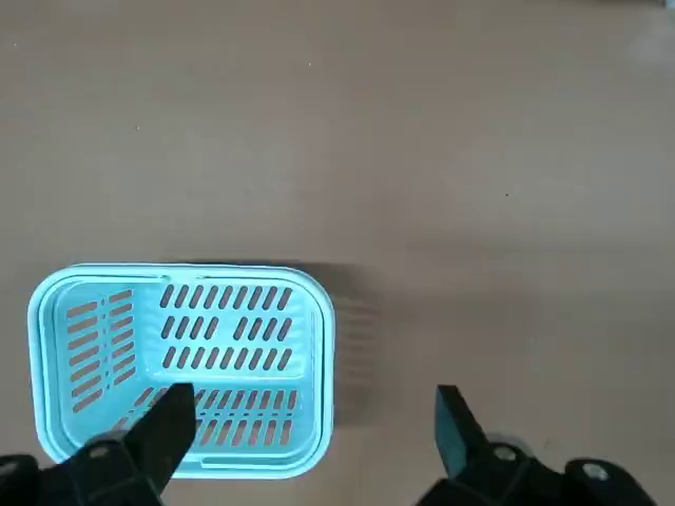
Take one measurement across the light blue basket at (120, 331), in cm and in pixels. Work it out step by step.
Physical size ≈ 32.3 cm
Edge pixels: (31, 369), (333, 372)
Size in the image = √((333 − 31)² + (372 − 369)²) = 302 px
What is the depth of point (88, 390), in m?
0.49
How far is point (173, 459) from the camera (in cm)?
12.1
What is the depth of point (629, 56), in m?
0.57
